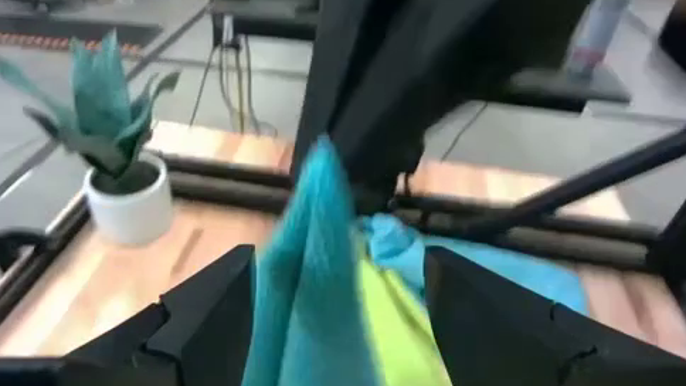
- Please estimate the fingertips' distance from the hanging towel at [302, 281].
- 1.1 cm
